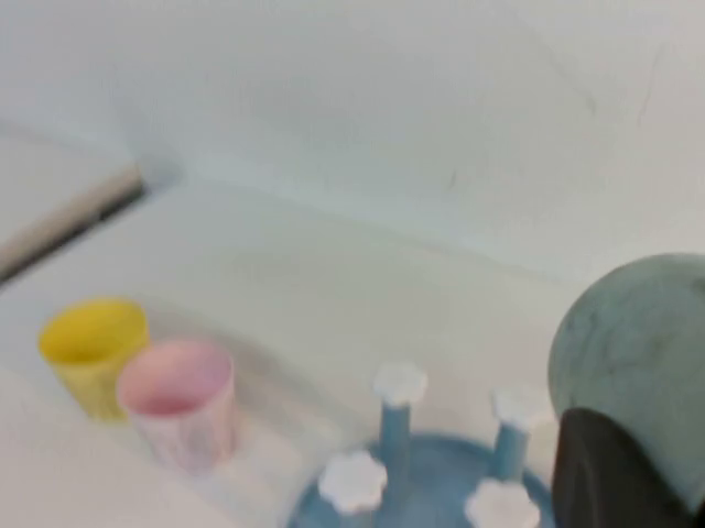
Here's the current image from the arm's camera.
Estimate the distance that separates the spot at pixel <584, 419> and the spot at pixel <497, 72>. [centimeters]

About 48.5 centimeters, straight-line.

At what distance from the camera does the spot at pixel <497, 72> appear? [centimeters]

Its depth is about 54.8 centimeters.

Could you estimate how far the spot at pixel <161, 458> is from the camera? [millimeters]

I'd estimate 466 millimeters.

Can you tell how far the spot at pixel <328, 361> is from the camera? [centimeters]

Close to 56.6 centimeters.

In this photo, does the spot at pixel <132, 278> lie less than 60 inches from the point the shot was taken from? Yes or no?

yes

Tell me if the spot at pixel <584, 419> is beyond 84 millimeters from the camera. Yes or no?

yes

